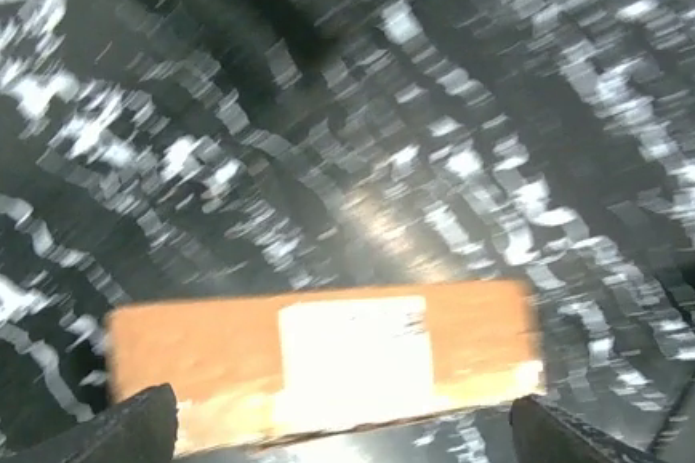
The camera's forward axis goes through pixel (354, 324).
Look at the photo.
Question: Find the white label in the camera frame (x forward, y left, z up) and report its coordinates in cm.
Answer: (32.5, -0.2, -1.8)

